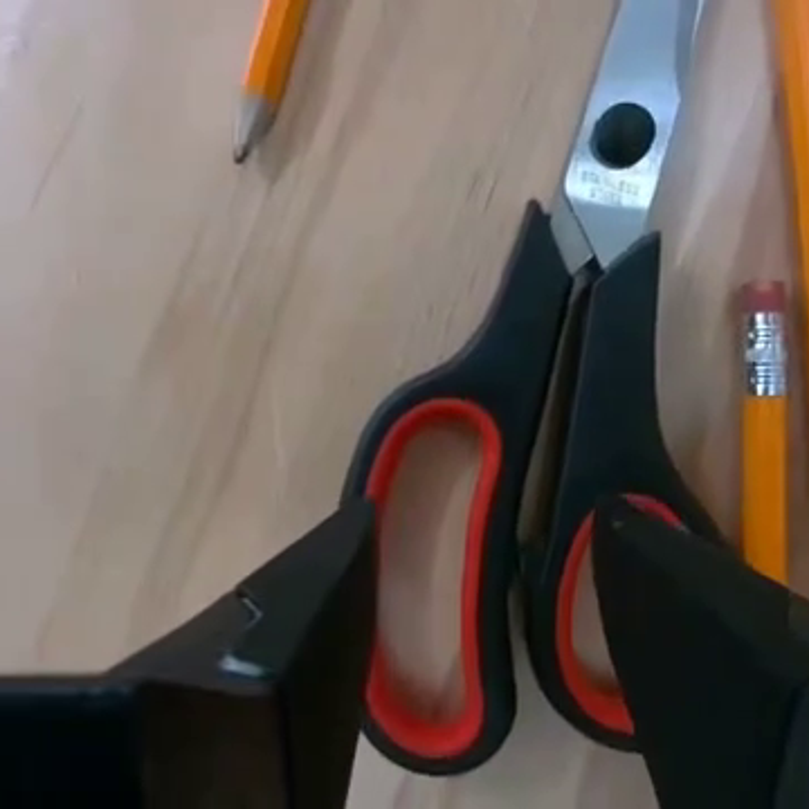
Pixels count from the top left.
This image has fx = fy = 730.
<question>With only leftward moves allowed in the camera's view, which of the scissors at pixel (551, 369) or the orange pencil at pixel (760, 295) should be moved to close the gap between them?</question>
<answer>The orange pencil</answer>
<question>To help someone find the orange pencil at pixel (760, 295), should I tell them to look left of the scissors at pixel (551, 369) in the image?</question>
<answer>No</answer>
